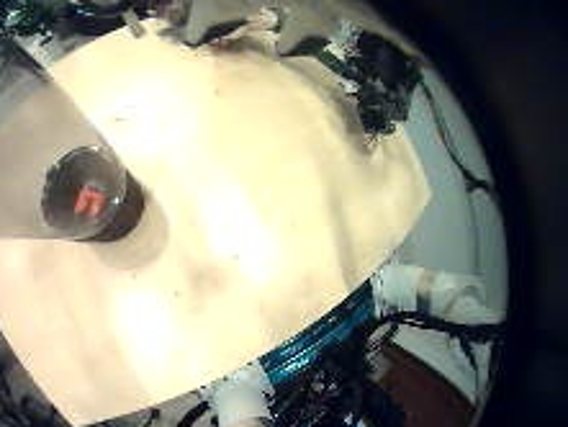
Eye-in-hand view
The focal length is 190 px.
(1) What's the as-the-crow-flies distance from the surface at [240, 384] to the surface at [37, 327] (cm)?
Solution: approx. 40.9 centimetres
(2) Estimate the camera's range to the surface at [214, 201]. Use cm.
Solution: approx. 28.4 centimetres
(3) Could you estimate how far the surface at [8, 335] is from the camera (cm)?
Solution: approx. 3.7 centimetres
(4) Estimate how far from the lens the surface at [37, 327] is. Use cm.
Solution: approx. 8.7 centimetres
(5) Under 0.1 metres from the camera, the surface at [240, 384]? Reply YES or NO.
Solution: NO
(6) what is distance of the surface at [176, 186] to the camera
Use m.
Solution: approx. 0.261 metres
